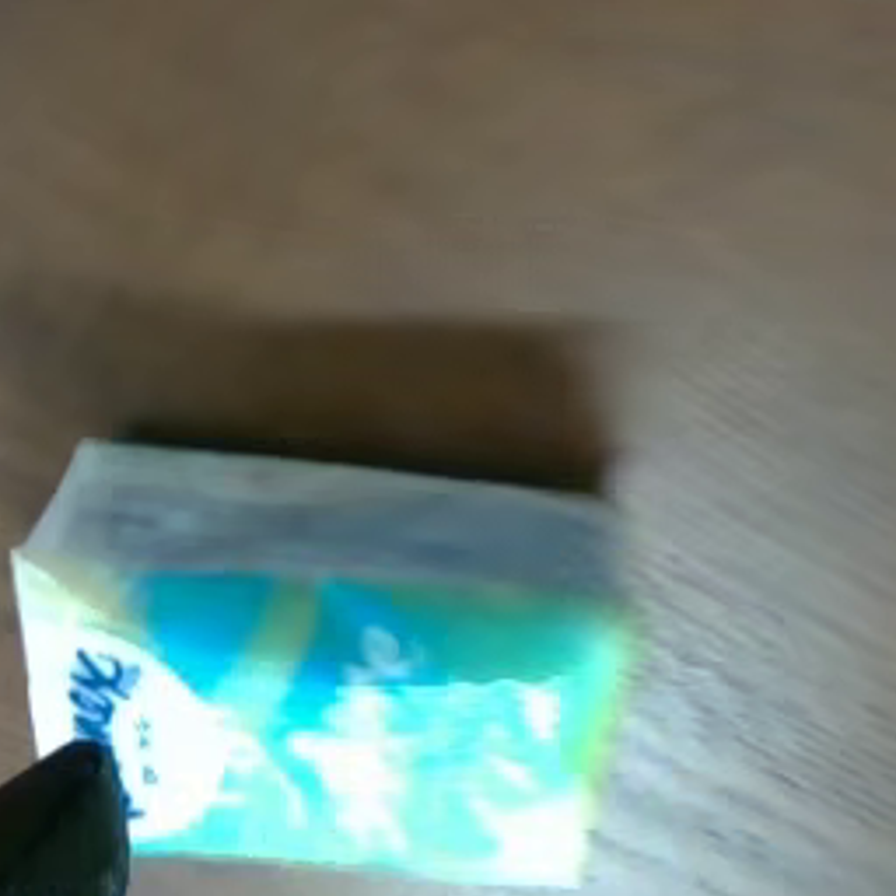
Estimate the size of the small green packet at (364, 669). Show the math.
Real size ≈ 7.0 cm
Edge pixels: (22, 639), (618, 692)
Size in pixels = √((618 - 22)² + (692 - 639)²) = 598 px
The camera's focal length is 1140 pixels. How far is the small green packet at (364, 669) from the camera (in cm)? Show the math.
Depth = focal length · real size / size in pixels = 1140 · 7.0 / 598 = 13.3 cm
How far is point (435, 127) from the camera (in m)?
0.14
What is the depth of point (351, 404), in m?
0.15
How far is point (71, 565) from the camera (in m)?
0.13
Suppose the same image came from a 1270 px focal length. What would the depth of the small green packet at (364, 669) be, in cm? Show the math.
Depth = focal length · real size / size in pixels = 1270 · 7.0 / 598 = 14.9 cm
